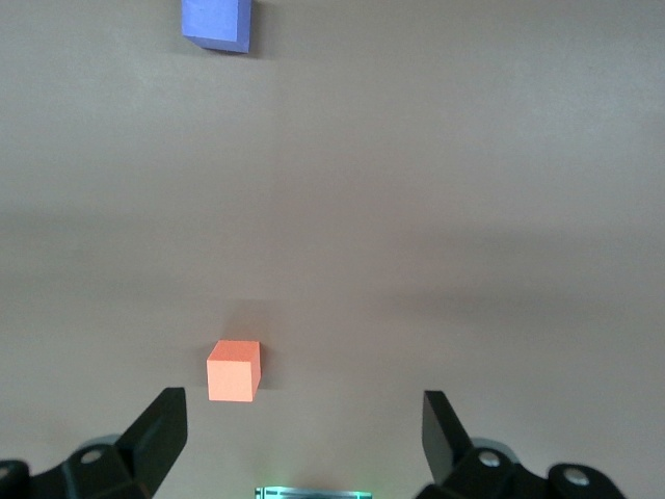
[request] Which of the orange block @ (234, 370) or the purple block @ (216, 21) sits with a smaller gap to the image's upper border?
Options: the orange block | the purple block
[reply] the purple block
[request] If the robot turned its wrist camera as little as possible so that the purple block @ (216, 21) just slipped out of view, would it turn right or left?
Options: right | left
[reply] right
